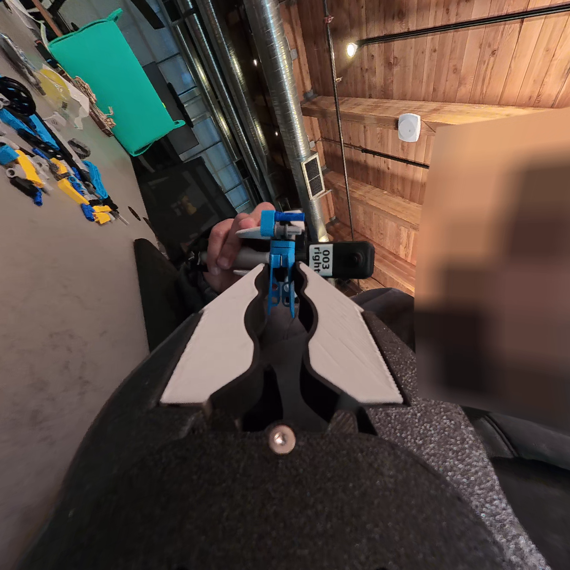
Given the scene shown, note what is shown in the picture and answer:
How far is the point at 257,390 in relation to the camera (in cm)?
7.3

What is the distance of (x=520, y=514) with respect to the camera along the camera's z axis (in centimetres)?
19.0

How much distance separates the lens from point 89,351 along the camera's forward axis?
0.16 m

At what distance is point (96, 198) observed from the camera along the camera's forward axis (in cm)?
33.4

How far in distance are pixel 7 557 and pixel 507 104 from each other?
3216 mm

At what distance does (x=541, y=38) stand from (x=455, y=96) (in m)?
0.66

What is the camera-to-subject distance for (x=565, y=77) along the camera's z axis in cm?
169.0

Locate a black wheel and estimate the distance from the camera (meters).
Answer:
[15,98], 0.270 meters

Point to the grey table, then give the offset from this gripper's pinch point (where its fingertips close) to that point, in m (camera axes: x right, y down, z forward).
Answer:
(61, 308), offset (-0.152, 0.030, 0.010)

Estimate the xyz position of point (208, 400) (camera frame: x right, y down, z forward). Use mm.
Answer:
(-20, 30, 63)

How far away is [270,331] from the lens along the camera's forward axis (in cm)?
39.0

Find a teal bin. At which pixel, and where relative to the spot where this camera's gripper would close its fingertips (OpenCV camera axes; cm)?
(114, 83), offset (-69.4, -80.4, 81.9)

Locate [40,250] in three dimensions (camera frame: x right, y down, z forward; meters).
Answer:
(-0.182, -0.026, 0.178)

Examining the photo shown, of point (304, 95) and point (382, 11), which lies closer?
point (382, 11)

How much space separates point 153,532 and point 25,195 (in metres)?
0.28

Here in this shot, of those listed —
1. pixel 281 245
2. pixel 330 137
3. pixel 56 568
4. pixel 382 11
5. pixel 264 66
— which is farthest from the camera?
pixel 330 137

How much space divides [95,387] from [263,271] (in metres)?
0.13

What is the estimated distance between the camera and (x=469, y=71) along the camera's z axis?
2114 mm

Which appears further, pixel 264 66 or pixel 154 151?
pixel 264 66

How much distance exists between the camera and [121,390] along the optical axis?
6.5 centimetres
